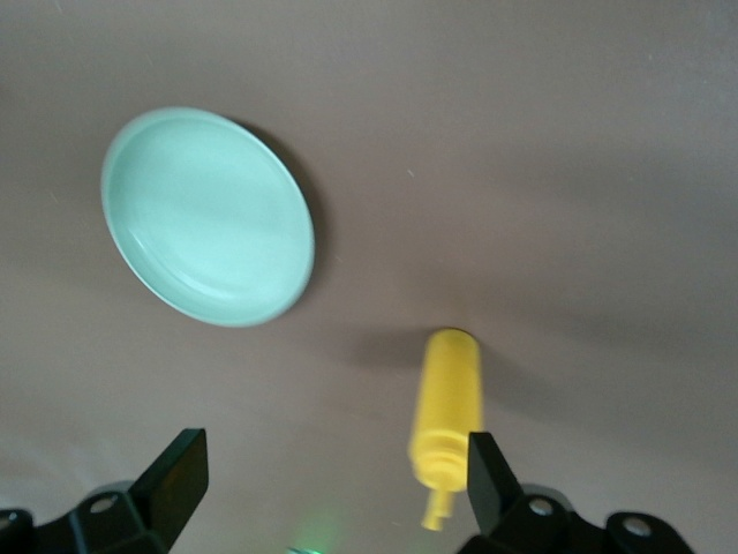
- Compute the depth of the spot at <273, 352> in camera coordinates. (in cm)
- 47.6 cm
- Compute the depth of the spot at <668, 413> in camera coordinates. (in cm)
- 41.0 cm
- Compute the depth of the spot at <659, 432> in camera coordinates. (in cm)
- 42.1 cm
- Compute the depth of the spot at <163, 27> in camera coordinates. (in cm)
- 35.0 cm
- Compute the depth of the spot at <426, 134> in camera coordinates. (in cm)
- 34.6 cm
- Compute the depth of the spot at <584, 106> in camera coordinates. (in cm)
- 31.6 cm
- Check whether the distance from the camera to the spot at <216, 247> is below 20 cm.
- No
